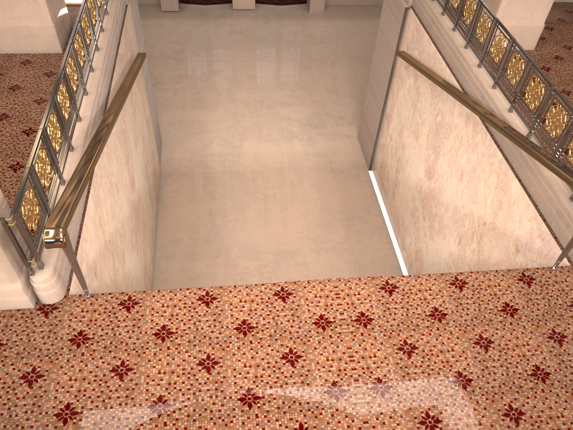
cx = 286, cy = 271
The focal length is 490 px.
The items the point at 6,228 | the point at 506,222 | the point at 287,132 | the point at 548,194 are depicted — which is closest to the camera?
the point at 6,228

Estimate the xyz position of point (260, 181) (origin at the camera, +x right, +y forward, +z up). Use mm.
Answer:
(-479, 9070, 1664)

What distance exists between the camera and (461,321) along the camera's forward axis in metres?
3.66

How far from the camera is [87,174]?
359 cm

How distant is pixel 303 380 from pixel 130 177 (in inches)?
159

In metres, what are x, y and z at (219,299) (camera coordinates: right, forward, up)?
(-0.50, 3.67, -0.21)

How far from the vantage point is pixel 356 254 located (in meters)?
8.04

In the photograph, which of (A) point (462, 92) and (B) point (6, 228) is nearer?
(B) point (6, 228)

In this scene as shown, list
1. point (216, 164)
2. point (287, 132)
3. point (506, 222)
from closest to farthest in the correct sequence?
point (506, 222), point (216, 164), point (287, 132)

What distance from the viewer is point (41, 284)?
11.2ft

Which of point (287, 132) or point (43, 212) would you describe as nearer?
point (43, 212)

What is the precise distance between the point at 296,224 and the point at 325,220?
51cm

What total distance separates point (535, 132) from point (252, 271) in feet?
14.0

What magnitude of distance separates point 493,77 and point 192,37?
928cm

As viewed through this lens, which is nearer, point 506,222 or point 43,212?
point 43,212

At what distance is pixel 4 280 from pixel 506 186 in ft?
14.8

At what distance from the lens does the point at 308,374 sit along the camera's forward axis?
3.32 metres

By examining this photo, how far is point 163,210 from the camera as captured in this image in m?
8.46

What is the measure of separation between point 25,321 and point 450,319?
10.0 ft

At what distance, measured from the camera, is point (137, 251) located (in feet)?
21.0

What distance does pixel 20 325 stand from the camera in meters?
3.44

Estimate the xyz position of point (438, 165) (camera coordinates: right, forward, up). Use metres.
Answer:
(2.00, 6.47, 1.39)

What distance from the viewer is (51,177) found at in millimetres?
3749
